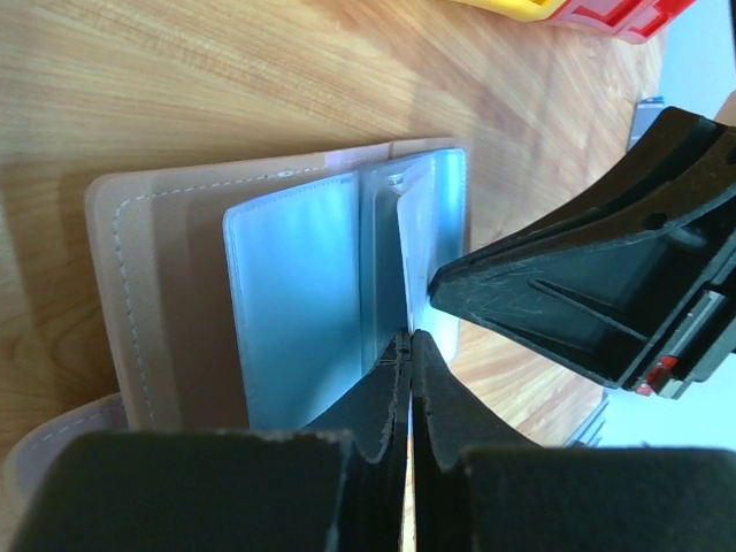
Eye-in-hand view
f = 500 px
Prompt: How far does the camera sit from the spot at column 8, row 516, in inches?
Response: 3.9 in.

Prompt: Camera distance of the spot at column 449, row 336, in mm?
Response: Approximately 217 mm.

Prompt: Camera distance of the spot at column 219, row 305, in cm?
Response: It's about 12.3 cm away.

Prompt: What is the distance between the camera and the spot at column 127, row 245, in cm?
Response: Looks like 10.4 cm.

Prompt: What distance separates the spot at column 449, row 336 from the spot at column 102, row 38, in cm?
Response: roughly 16.3 cm

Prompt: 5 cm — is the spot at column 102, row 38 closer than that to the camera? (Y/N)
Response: N

